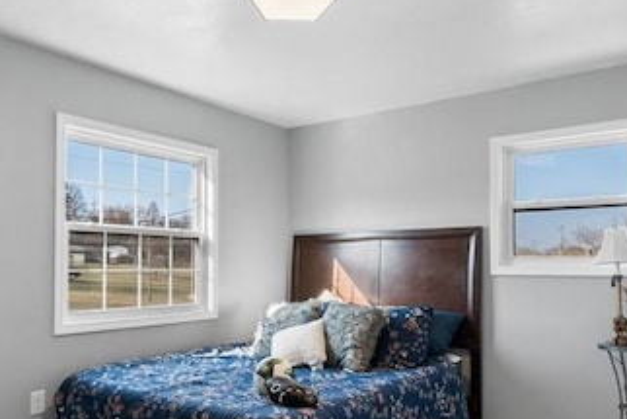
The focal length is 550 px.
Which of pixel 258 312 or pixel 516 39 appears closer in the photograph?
pixel 516 39

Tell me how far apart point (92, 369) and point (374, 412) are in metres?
1.70

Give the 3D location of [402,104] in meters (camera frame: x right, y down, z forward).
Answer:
(0.67, -0.78, 4.35)

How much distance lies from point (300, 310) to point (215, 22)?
1.85 meters

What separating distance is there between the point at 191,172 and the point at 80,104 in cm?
104

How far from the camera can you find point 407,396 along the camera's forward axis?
2891mm

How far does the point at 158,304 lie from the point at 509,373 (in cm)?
248

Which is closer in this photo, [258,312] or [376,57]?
[376,57]

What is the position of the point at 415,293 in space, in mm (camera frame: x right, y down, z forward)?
(753, 638, 4085)

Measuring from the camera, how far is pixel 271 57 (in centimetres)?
343

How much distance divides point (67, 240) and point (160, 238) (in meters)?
0.78

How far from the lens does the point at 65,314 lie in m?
3.19

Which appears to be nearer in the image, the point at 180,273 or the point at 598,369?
the point at 598,369

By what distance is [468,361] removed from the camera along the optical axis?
149 inches

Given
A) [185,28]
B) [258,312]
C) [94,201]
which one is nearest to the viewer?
[185,28]

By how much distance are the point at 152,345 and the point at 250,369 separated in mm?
889

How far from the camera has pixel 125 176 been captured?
12.3 ft

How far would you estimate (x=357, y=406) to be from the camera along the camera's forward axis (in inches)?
98.4

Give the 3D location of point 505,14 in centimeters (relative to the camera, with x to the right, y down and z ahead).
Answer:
(95, -95, 289)

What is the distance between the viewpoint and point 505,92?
13.0 ft

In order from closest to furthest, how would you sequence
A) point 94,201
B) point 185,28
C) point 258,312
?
point 185,28, point 94,201, point 258,312

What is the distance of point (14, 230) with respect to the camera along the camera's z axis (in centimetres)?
300

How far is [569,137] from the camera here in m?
3.71
